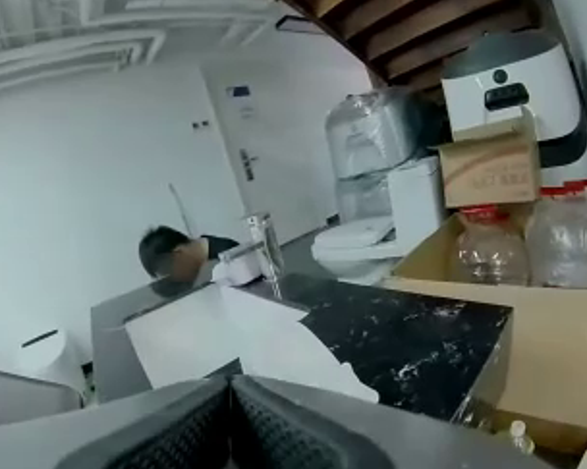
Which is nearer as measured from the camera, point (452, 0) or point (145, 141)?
point (452, 0)

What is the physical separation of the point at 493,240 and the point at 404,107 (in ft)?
2.92

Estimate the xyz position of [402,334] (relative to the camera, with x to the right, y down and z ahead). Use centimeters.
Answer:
(15.2, 13.6, 39.2)

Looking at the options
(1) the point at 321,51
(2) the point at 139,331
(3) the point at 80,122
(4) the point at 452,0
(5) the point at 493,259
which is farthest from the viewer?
(1) the point at 321,51

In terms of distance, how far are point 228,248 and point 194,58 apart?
233.4 cm

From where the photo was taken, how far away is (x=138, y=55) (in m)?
2.09

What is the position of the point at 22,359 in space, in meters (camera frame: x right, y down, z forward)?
(-1.800, 0.889, 1.366)

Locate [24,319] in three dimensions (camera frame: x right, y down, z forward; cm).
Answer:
(-206.9, 69.3, 163.7)

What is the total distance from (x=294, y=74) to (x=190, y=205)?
217.8cm

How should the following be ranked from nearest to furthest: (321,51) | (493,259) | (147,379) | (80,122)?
1. (147,379)
2. (493,259)
3. (80,122)
4. (321,51)

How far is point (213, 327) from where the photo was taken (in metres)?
0.56

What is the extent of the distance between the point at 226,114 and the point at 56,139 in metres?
1.66

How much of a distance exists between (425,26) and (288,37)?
7.200 ft

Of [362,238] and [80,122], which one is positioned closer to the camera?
[362,238]

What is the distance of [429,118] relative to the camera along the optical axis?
5.198 feet

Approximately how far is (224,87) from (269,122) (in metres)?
0.62

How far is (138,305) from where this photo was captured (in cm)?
78.9

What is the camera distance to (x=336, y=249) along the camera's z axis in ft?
4.44

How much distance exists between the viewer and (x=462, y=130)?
3.698 ft

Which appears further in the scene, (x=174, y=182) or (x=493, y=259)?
(x=174, y=182)

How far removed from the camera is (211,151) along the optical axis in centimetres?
270.6

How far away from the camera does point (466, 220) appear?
104.2 cm

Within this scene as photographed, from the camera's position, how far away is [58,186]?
184.9 centimetres
